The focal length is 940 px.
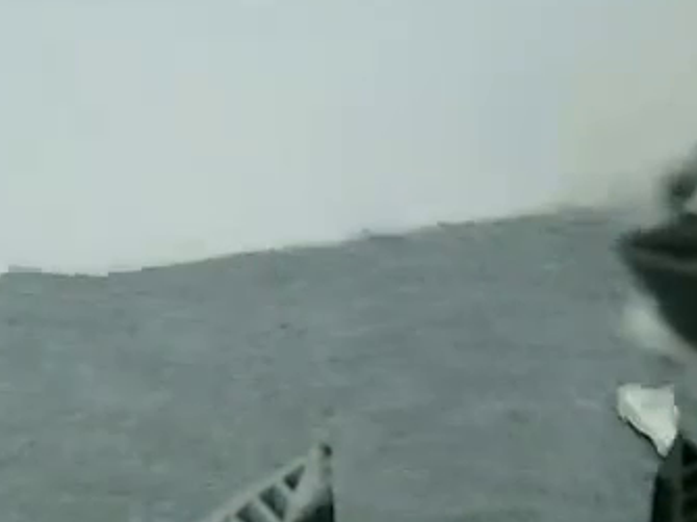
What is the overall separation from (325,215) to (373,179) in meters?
0.032

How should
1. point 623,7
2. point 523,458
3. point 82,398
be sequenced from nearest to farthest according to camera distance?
1. point 523,458
2. point 82,398
3. point 623,7

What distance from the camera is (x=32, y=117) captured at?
453 millimetres

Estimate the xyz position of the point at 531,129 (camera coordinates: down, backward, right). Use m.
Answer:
(-0.071, -0.502, 0.098)

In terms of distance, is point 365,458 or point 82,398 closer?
point 365,458

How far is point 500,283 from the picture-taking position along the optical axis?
1.571ft

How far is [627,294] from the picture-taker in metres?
0.460

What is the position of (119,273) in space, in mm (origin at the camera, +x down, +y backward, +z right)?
(7, -504, -119)

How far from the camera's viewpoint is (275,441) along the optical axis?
39.2cm

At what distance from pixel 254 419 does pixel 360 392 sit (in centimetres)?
4.7

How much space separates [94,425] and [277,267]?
139mm

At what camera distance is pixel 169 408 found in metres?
0.419

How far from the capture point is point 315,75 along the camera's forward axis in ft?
1.526

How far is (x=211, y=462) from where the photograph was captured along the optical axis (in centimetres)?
38.6

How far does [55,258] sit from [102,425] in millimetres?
116

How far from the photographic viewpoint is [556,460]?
1.201 ft

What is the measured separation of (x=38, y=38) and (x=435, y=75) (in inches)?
7.25

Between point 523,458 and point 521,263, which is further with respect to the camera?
point 521,263

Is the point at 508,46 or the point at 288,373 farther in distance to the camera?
the point at 508,46

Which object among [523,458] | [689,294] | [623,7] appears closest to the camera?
[689,294]

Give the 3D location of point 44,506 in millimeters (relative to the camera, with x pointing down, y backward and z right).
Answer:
(96, -375, -117)

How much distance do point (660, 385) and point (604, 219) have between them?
15.0 cm

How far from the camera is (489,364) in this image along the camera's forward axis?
0.423m
